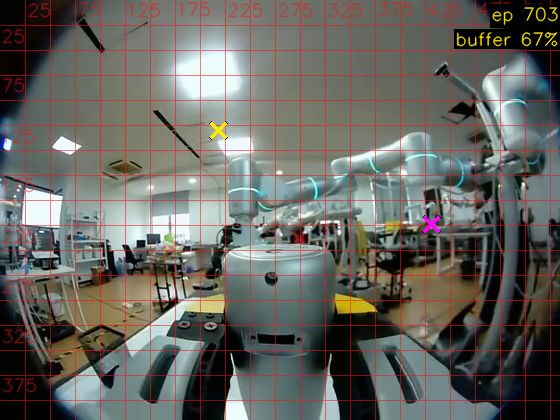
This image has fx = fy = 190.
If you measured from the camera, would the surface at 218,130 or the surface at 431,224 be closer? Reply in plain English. Comparing the surface at 218,130 and the surface at 431,224, the smaller distance from the camera belongs to the surface at 218,130.
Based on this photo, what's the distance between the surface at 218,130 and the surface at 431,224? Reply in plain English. The real-world distance between the surface at 218,130 and the surface at 431,224 is approximately 5.37 metres.
